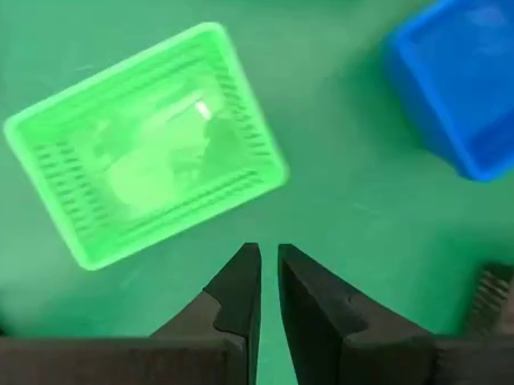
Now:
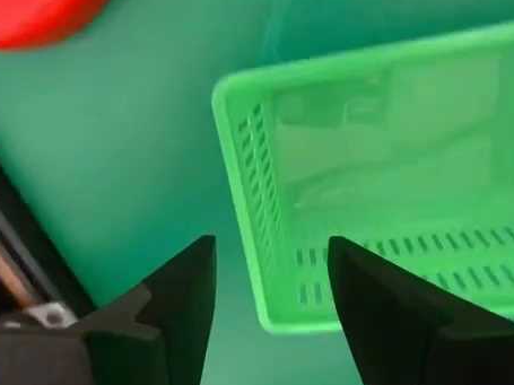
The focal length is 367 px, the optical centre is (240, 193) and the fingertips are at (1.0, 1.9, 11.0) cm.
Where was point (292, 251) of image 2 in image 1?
[117, 227]
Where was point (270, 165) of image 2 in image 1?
[85, 177]
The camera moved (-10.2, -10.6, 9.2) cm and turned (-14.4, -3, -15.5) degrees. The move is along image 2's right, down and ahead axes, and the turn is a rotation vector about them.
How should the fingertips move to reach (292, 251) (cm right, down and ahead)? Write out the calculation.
Match in image 1: (117, 227)
Lens distortion: small
With the camera's turn undone = (117, 227) rotated by (14.4, 3, 15.5) degrees = (144, 104)
Parallax in x = 144 − 292 = -148 px
Pixels from centre = 144 − 240 = -96 px
Depth = (focal length × move right − pixels from centre × move ahead) / parallax = (367 × (-10.2) − (-96) × 9.2) / (-148) = (-3743.4 − (-883.2)) / (-148) = -2860.2 / (-148) = 19.3 cm
Right of the camera = (x − centre x) × depth / focal length = (292 − 240) × 19.3 / 367 = 2.7 cm
Down from the camera = (y − centre y) × depth / focal length = (251 − 193) × 19.3 / 367 = 3.1 cm
Offset = (right, down, depth) − fingertips = (2.7, 3.1, 19.3) − (1.0, 1.9, 11.0) = (1.7, 1.2, 8.3) cm
Is that point where the fingertips would close? no
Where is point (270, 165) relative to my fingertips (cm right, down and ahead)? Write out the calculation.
Match in image 1: (85, 177)
Lens distortion: small
With the camera's turn undone = (85, 177) rotated by (14.4, 3, 15.5) degrees = (122, 43)
Parallax in x = 122 − 270 = -148 px
Pixels from centre = 122 − 240 = -118 px
Depth = (focal length × move right − pixels from centre × move ahead) / parallax = (367 × (-10.2) − (-118) × 9.2) / (-148) = (-3743.4 − (-1085.6)) / (-148) = -2657.8 / (-148) = 18.0 cm
Right of the camera = (x − centre x) × depth / focal length = (270 − 240) × 18.0 / 367 = 1.5 cm
Down from the camera = (y − centre y) × depth / focal length = (165 − 193) × 18.0 / 367 = -1.4 cm
Offset = (right, down, depth) − fingertips = (1.5, -1.4, 18.0) − (1.0, 1.9, 11.0) = (0.5, -3.3, 7.0) cm
Is that point where the fingertips would close? no
